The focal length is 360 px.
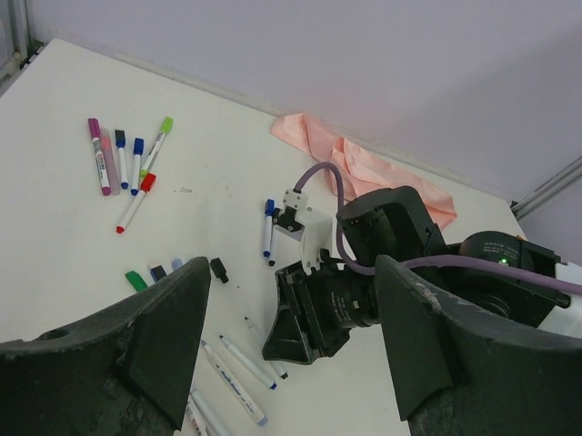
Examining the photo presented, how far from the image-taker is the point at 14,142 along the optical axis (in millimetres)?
450

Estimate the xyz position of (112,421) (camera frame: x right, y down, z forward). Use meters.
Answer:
(-0.037, 0.042, 0.071)

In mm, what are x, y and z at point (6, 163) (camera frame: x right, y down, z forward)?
(-353, -65, 428)

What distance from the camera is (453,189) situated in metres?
0.89

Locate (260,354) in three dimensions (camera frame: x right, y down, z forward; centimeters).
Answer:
(-4.3, 16.4, 42.2)

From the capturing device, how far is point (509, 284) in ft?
0.79

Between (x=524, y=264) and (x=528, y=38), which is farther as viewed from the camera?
(x=528, y=38)

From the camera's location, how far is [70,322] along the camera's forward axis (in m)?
0.36

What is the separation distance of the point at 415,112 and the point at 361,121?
0.12m

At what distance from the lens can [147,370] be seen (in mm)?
85

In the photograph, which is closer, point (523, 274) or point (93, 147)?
point (523, 274)

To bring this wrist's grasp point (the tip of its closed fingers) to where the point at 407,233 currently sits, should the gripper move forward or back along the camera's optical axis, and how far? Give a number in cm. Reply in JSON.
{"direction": "forward", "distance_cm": 13.9}

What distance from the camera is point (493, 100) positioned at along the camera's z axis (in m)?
0.74

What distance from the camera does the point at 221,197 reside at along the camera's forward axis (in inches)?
21.46

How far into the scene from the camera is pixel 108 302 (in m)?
0.38

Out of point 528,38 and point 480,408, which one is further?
point 528,38

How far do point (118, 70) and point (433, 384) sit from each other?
2.304 ft

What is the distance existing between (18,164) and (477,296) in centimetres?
52.1

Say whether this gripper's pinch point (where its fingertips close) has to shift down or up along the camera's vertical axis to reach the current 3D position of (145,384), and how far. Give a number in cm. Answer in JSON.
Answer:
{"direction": "down", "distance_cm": 2.1}

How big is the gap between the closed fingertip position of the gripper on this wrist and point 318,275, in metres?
0.22

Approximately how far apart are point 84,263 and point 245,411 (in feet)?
0.80

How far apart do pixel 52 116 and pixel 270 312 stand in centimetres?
41.4

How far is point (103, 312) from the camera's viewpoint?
0.294 ft

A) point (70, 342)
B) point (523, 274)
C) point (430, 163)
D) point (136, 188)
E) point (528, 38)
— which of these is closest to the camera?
point (70, 342)

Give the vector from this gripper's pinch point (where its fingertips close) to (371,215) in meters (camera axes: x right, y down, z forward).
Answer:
(0.063, -0.021, 0.140)

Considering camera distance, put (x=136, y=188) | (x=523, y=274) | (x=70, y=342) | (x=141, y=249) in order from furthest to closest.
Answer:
(x=136, y=188) > (x=141, y=249) > (x=523, y=274) > (x=70, y=342)

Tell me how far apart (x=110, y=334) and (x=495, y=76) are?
82.0 centimetres
